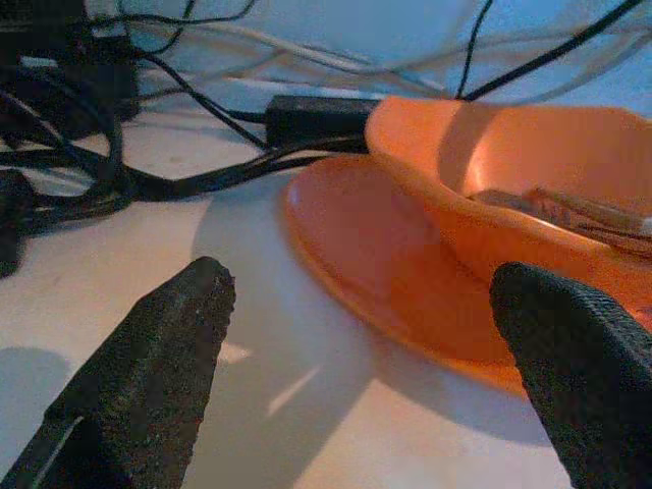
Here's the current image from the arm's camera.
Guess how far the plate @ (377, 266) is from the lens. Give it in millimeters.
190mm
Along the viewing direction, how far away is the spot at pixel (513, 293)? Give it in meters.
0.091m
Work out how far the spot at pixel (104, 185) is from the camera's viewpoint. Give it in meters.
0.227m
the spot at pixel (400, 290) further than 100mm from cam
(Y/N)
Y
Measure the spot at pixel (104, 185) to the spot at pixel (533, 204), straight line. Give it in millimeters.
238mm
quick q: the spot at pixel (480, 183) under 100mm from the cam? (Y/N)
N
